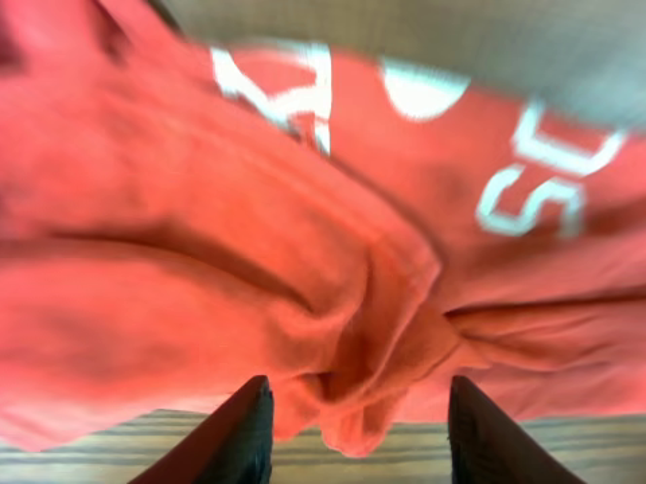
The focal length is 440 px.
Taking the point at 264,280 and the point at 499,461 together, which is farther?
the point at 264,280

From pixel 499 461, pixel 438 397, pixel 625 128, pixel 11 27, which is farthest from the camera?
pixel 438 397

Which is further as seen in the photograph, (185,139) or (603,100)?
(603,100)

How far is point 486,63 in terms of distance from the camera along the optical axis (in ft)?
0.548

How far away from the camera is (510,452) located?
0.060 meters

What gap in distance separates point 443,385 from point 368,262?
83 mm

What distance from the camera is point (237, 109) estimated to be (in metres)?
0.157

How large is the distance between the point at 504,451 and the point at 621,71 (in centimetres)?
18.5

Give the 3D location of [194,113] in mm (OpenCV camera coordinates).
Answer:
(-44, -44, 155)

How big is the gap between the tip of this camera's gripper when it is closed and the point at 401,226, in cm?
10.3

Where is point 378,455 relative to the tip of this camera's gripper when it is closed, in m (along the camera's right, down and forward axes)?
(0.024, 0.089, 0.154)

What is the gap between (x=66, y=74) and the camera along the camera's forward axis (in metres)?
0.146

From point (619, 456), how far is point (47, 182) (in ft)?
1.236

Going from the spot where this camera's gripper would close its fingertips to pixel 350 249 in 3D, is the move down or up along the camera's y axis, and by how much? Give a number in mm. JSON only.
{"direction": "up", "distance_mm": 31}

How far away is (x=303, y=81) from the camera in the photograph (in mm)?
153

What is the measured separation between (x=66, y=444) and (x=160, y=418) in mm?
43

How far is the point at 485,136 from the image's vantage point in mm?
172

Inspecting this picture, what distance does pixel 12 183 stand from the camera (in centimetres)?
16.0

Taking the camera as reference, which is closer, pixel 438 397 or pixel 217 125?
pixel 217 125

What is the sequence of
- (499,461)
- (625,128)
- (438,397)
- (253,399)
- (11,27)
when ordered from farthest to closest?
(438,397) → (625,128) → (11,27) → (253,399) → (499,461)

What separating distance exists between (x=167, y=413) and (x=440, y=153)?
0.569 ft

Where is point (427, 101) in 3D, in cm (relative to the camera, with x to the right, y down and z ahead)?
(4.0, -5.4, 16.4)

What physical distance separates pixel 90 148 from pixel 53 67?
0.086 feet

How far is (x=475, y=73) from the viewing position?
0.551 feet

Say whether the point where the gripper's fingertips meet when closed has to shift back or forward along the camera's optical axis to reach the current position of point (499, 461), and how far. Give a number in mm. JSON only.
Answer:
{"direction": "back", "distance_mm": 35}

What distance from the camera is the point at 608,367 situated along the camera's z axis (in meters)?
0.244

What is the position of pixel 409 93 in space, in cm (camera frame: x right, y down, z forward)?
(3.3, -5.6, 16.2)
